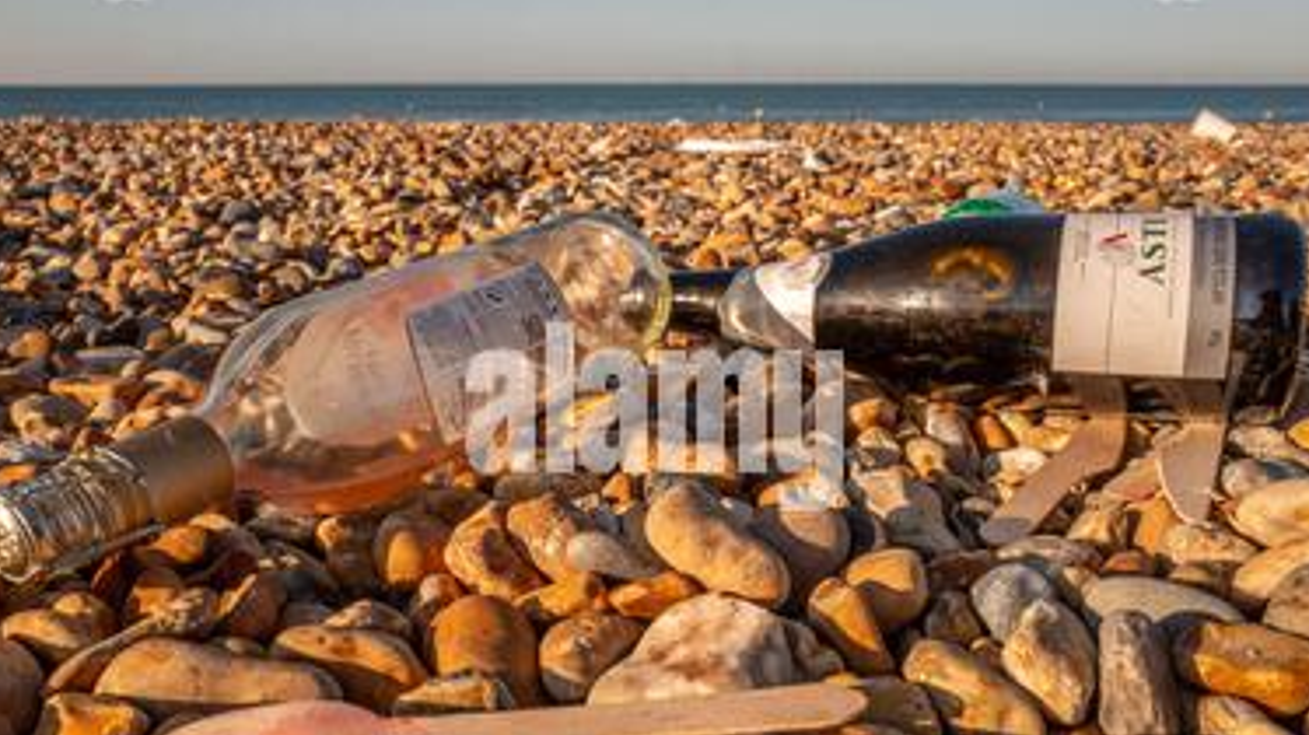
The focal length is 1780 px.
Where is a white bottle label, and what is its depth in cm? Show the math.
Location: (1146, 295)
Edges: (1055, 309), (1233, 285)
Size in pixels = √((1233 - 1055)² + (309 - 285)²) = 180 px
Real size ≈ 7.7 cm
Distance = focal length · real size / size in pixels = 1780 · 7.7 / 180 = 76.1 cm
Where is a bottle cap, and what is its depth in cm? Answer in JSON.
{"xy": [103, 498], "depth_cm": 62.1}
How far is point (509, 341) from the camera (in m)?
0.755
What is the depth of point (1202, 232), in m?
0.760
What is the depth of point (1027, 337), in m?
0.804
